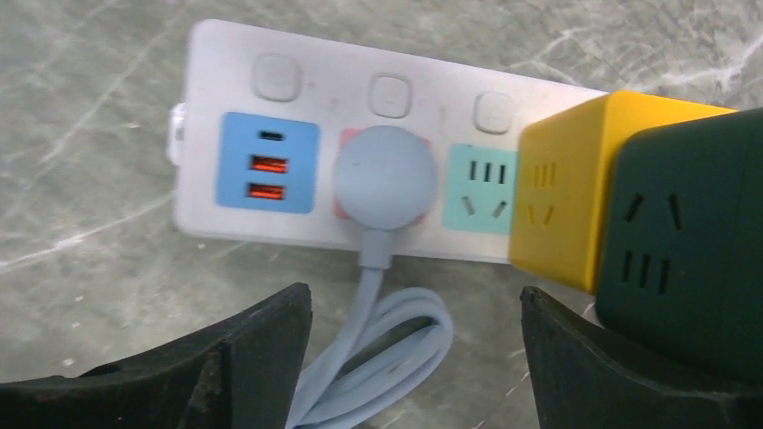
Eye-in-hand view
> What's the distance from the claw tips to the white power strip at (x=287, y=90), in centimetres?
8.6 centimeters
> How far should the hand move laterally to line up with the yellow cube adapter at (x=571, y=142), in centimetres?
Right: 5.0 centimeters
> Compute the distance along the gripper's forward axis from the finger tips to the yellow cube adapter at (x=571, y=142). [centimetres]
2.9 centimeters
